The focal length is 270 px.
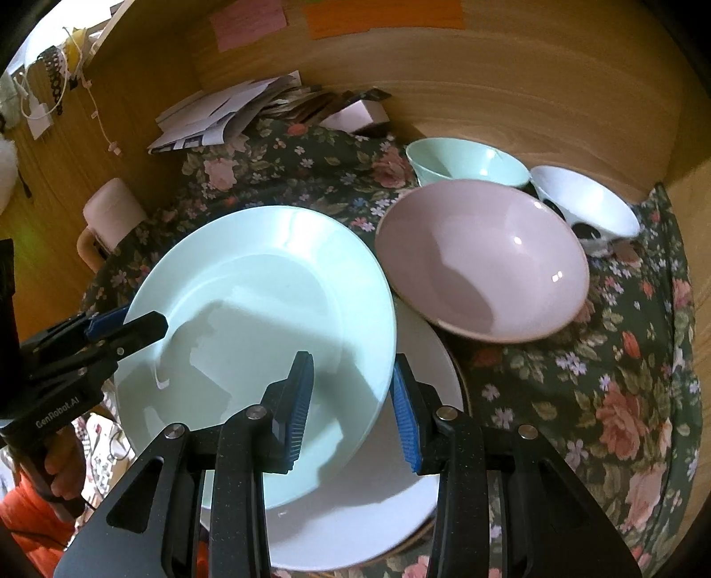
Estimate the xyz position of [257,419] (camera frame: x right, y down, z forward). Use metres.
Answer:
(-0.027, 0.037, 0.073)

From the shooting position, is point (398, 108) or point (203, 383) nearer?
point (203, 383)

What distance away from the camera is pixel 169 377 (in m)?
0.142

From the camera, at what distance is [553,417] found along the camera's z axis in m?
0.127

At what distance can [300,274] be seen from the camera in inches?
6.36

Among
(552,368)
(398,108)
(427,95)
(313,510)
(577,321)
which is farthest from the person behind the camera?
(398,108)

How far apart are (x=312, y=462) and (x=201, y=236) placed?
0.163 m

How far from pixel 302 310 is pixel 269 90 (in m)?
0.301

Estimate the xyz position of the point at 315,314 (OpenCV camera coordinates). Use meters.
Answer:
(-0.018, 0.011, 0.147)

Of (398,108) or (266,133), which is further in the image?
(398,108)

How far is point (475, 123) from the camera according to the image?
28.1cm

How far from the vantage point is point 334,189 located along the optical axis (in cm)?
33.5

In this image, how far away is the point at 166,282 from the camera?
170 mm

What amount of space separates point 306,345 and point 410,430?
75 mm

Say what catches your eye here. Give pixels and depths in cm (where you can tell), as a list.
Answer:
- white plate [365,503]: 12.0 cm
- pale green plate [267,311]: 15.4 cm
- pink bowl [485,262]: 21.2 cm
- white bowl [587,205]
- green bowl [467,162]: 30.7 cm

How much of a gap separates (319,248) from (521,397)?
0.529 feet

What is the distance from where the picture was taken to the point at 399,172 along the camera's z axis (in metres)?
0.319

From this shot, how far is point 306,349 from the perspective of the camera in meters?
0.138
